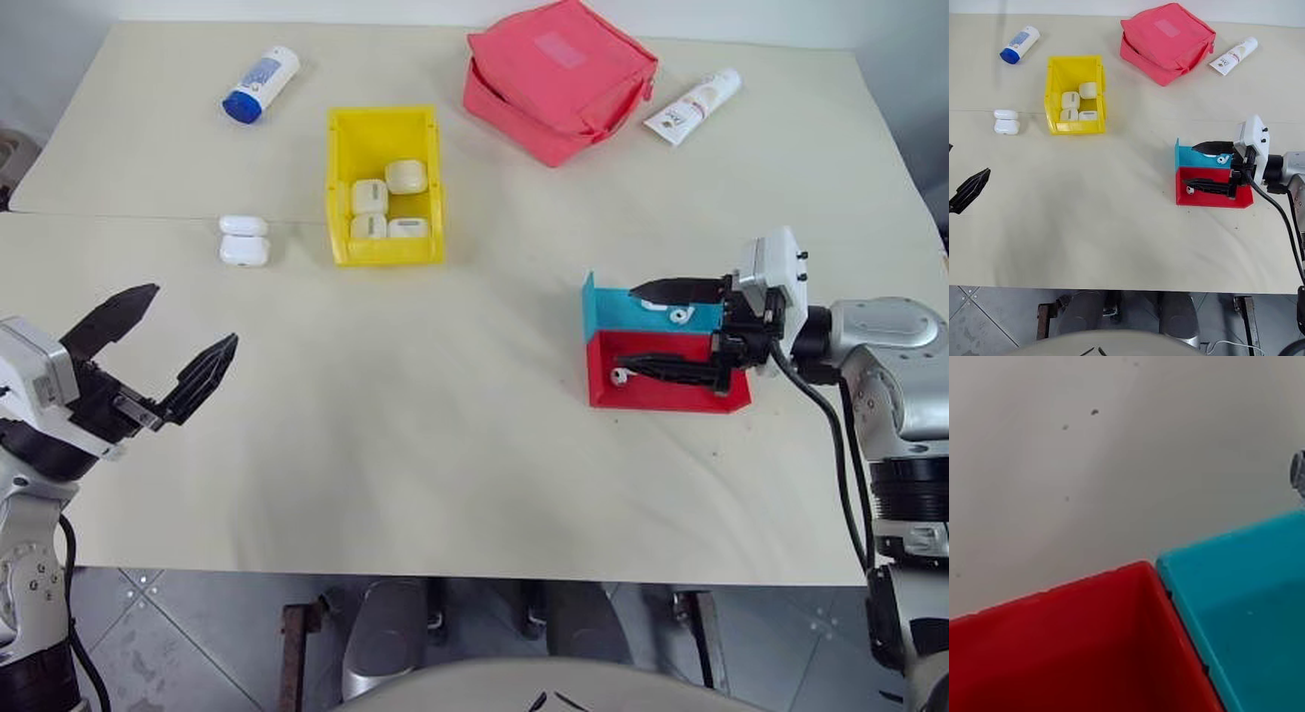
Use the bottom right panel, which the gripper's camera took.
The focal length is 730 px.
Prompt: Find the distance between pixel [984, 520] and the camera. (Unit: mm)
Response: Approximately 198 mm.

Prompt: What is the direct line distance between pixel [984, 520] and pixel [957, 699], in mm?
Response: Approximately 55 mm.

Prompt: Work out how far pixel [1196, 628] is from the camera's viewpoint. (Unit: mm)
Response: Approximately 152 mm.

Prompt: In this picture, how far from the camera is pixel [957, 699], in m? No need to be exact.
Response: Approximately 0.16 m.

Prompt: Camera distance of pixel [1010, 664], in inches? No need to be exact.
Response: Approximately 6 in.

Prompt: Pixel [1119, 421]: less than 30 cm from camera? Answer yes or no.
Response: Yes.

